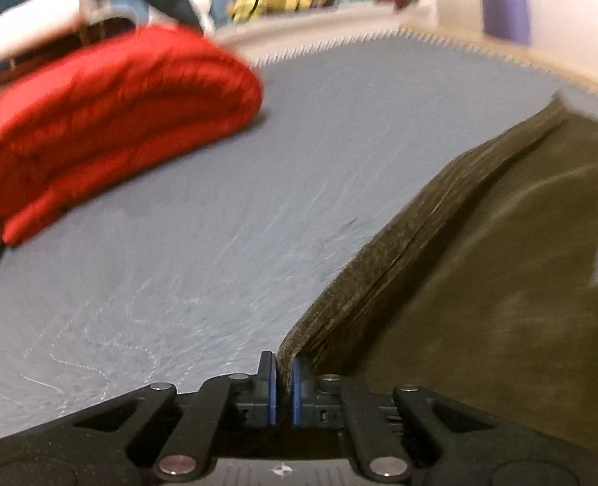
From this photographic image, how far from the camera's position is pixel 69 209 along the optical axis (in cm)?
59.7

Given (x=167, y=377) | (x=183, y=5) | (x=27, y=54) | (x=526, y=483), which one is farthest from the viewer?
(x=183, y=5)

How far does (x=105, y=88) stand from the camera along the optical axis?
0.491 meters

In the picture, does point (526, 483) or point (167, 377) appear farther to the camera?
point (167, 377)

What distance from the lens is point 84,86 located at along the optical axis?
1.537ft

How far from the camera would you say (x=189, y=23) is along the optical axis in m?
0.724

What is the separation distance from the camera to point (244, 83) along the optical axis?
62.4cm

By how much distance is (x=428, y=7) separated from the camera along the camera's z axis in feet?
4.229

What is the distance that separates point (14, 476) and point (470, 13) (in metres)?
1.778

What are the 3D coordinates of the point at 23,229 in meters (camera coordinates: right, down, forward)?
(-0.521, -0.039, 0.537)

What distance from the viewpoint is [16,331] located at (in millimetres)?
341

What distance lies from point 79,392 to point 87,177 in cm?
46.9

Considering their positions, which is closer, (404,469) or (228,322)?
(404,469)

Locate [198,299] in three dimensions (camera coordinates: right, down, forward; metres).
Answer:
(-0.098, 0.054, 0.338)

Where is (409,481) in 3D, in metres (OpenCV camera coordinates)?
(0.021, 0.044, 0.054)

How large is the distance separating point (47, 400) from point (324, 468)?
32.9cm

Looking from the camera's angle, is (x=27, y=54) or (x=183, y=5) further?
(x=183, y=5)

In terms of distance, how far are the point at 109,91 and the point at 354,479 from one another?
24.59 inches

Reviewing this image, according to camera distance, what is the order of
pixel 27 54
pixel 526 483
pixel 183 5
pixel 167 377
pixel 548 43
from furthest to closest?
pixel 548 43, pixel 183 5, pixel 27 54, pixel 167 377, pixel 526 483

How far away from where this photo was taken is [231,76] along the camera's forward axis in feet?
1.964

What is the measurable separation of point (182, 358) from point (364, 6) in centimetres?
156.4

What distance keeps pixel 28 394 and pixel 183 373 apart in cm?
18.2

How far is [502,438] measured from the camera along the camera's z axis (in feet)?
0.200
